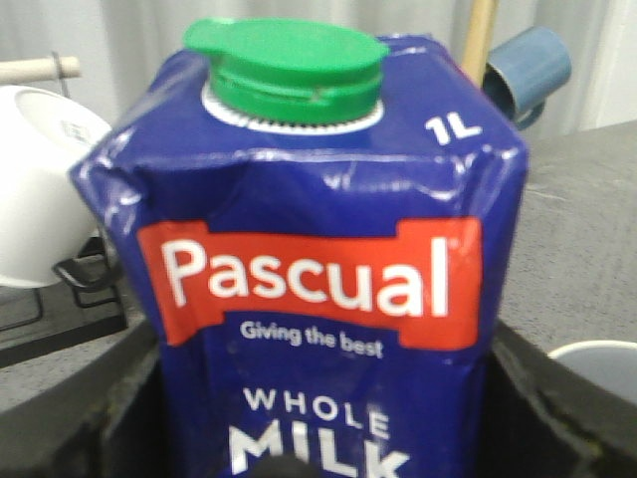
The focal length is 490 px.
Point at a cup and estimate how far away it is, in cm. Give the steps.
Position in the image: (530, 65)
Opposite edges: (501, 45), (549, 94)
Size in the image = sqrt((549 - 501)^2 + (94 - 45)^2) = 69 px
Real size: about 6.2 cm
Distance = focal length * real size / size in the image = 490 * 6.2 / 69 = 44.0 cm
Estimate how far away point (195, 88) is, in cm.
8.3
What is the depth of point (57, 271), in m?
0.297
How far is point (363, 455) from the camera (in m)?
0.082
